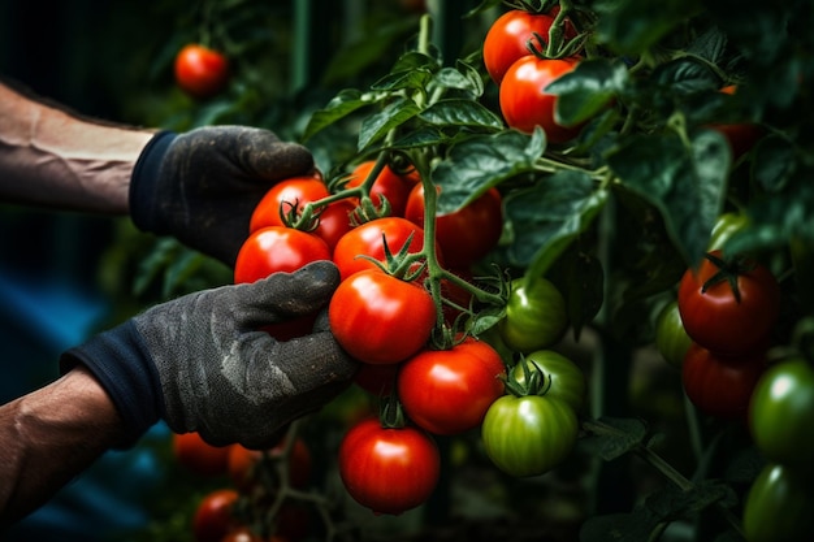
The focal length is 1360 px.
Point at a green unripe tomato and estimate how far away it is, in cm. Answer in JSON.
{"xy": [533, 316], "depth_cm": 95.9}
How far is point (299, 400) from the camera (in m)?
0.98
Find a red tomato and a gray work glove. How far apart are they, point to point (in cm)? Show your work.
Red tomato: at (277, 260), depth ~ 98.5 cm
Gray work glove: at (223, 360), depth ~ 98.1 cm
Difference across the image ~ 8.2 cm
Depth difference = 98.5 - 98.1 = 0.4 cm
Distance = sqrt(difference across the image**2 + depth difference**2) = sqrt(8.2**2 + 0.4**2) = 8.2 cm
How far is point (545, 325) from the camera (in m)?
0.96
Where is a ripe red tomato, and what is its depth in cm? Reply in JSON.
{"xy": [450, 386], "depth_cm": 91.6}
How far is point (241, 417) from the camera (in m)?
0.99
